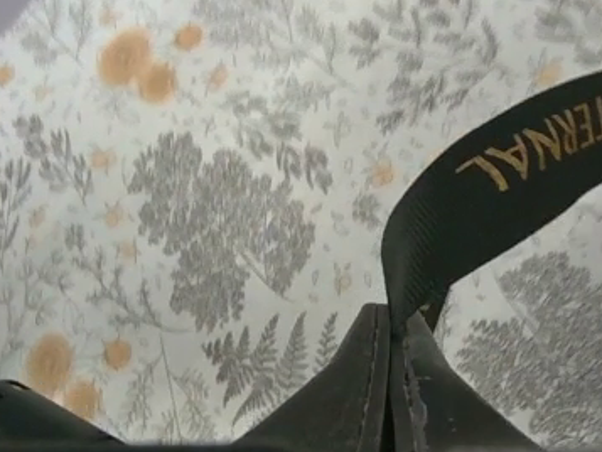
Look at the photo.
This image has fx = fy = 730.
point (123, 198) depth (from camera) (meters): 0.513
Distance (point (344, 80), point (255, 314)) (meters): 0.154
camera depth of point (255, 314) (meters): 0.442
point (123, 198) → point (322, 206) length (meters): 0.151
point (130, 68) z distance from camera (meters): 0.543
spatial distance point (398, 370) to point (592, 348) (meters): 0.278
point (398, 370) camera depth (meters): 0.106
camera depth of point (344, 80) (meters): 0.456
